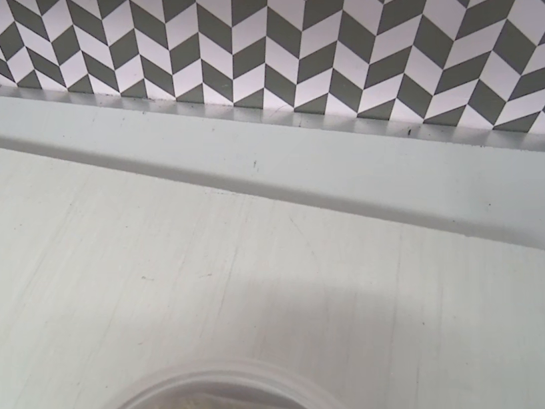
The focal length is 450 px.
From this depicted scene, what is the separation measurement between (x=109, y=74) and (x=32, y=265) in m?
0.20

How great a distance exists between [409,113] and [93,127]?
23.5 cm

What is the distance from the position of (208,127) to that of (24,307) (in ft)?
0.71

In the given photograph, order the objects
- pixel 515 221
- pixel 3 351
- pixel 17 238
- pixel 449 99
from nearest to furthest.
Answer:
1. pixel 3 351
2. pixel 17 238
3. pixel 515 221
4. pixel 449 99

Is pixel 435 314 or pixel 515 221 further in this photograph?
pixel 515 221

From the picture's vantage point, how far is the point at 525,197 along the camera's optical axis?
32.8cm

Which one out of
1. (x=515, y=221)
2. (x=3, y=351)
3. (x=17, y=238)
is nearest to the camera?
(x=3, y=351)

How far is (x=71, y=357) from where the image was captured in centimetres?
15.1

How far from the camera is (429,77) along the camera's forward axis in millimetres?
333

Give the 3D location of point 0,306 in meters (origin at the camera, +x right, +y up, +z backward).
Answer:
(-0.108, -0.038, -0.159)

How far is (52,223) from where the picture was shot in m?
0.19

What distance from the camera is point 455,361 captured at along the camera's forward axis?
0.575 feet

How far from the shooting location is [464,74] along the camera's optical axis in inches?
13.00

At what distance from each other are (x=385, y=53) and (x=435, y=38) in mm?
28

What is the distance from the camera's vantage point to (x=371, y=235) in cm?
20.9

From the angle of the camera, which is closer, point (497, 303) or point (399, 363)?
point (399, 363)

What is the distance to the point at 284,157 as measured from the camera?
332 mm

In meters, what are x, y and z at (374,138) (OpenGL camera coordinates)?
(0.070, 0.042, -0.346)

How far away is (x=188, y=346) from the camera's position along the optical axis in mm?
161

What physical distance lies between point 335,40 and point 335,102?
45mm

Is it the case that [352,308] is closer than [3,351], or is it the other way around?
[3,351]

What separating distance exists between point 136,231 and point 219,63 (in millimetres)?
170

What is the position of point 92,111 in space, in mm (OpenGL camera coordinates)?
(-146, 70, -352)
